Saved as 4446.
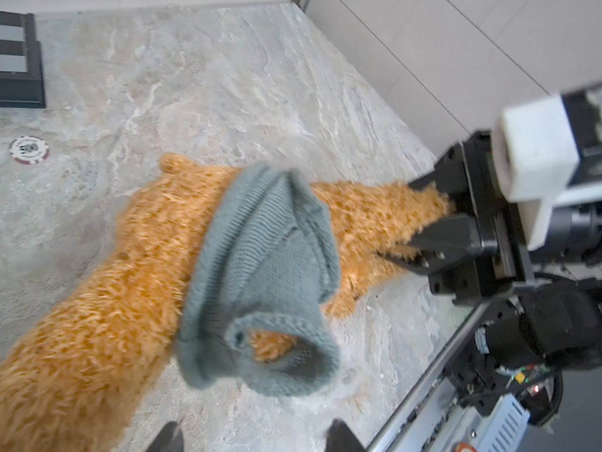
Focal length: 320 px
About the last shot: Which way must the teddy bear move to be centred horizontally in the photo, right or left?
Right
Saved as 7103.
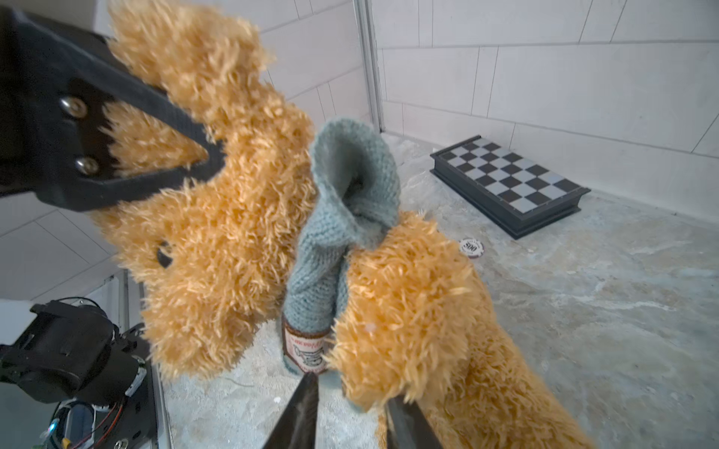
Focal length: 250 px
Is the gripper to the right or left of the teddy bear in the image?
Right
